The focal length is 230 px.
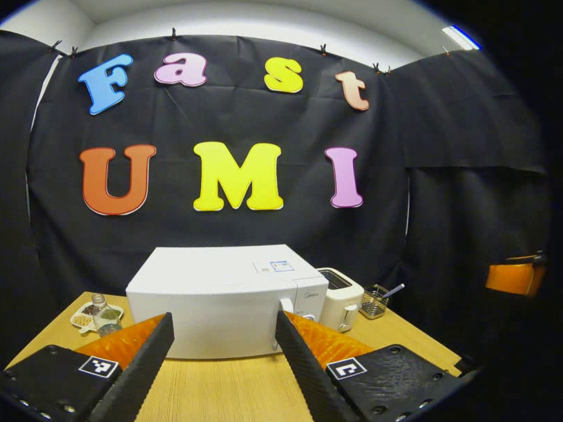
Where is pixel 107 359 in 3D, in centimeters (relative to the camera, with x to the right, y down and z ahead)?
(-7.3, 7.8, 5.3)

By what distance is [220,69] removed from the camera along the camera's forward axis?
73.0 cm

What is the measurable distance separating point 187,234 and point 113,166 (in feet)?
1.298

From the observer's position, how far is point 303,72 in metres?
0.869

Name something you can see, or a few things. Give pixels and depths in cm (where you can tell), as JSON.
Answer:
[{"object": "small bottle", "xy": [99, 315], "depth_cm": 26.1}, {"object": "spoon", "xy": [395, 290]}, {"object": "wooden table", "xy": [233, 399]}, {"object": "white toaster", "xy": [340, 298], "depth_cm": 48.5}, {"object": "white microwave", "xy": [213, 292], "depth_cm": 33.5}]

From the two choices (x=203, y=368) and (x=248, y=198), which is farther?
(x=248, y=198)

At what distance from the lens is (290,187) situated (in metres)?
0.863

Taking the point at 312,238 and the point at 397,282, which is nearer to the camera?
the point at 312,238

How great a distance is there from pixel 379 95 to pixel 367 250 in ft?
3.112

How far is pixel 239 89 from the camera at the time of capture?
2.521 ft

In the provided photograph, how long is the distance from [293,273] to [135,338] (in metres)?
0.368

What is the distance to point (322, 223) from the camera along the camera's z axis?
89.9 centimetres

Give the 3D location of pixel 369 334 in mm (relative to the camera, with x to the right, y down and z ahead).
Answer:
(277, 388, 508)

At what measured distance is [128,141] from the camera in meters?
0.615

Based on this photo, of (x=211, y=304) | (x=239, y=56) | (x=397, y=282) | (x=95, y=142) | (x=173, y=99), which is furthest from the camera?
(x=397, y=282)

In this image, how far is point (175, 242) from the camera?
0.697 m

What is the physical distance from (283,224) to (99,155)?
76.1 centimetres

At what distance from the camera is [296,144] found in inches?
34.16
